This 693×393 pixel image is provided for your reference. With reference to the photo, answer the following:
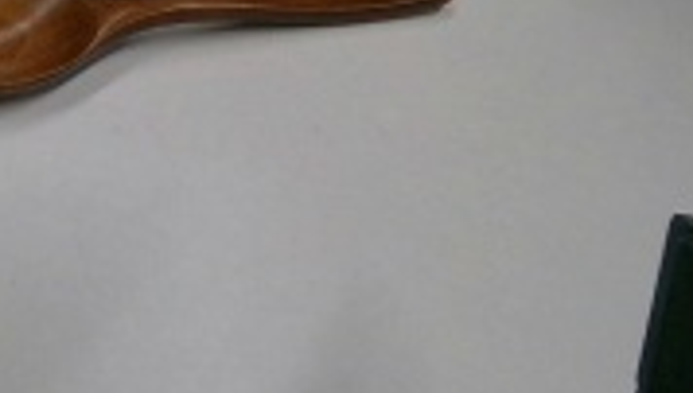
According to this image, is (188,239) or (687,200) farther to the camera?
(687,200)

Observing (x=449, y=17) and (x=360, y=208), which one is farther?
(x=449, y=17)

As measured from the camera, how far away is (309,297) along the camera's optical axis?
0.184 metres

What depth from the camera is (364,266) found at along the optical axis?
19.5 cm

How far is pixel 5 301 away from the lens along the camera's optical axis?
159 mm

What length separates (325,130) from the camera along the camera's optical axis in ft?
0.731

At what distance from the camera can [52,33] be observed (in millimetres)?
200

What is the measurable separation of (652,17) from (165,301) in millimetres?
212

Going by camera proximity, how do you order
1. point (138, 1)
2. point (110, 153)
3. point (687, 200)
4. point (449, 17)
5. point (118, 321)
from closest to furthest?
point (118, 321) < point (110, 153) < point (138, 1) < point (687, 200) < point (449, 17)

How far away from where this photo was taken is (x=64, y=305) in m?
0.163

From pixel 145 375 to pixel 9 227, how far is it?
0.045m

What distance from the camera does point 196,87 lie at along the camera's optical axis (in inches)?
8.62

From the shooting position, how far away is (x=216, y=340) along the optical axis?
169 mm

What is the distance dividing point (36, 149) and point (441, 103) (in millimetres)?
114

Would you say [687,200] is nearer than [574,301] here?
No

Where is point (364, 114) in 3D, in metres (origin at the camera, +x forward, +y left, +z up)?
(0.232, -0.004, 0.022)

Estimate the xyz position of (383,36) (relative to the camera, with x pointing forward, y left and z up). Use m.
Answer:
(0.259, -0.010, 0.047)

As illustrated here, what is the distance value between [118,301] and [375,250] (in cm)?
6.2

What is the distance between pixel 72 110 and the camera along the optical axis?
0.199m

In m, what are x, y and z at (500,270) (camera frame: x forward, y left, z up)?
(0.207, -0.034, -0.017)

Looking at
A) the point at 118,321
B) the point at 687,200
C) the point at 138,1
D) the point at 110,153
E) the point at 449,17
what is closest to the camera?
the point at 118,321
